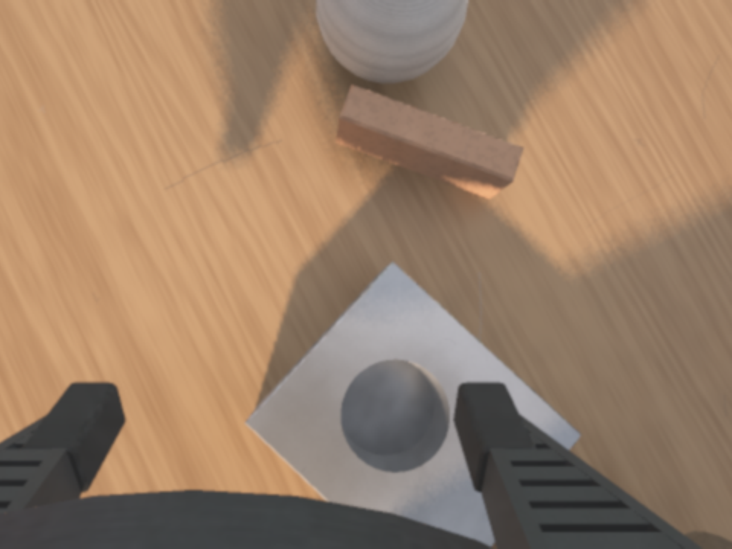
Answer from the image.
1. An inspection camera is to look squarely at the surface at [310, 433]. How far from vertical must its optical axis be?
0°.
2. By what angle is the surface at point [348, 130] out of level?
89°.
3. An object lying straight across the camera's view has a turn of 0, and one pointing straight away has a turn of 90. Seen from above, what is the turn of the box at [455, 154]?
19°.
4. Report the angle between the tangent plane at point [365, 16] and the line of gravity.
39°.
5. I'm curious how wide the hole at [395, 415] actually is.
3 cm.
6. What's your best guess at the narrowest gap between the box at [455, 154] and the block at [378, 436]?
3 cm.
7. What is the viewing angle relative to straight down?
9°.
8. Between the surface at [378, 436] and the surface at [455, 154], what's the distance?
8 cm.
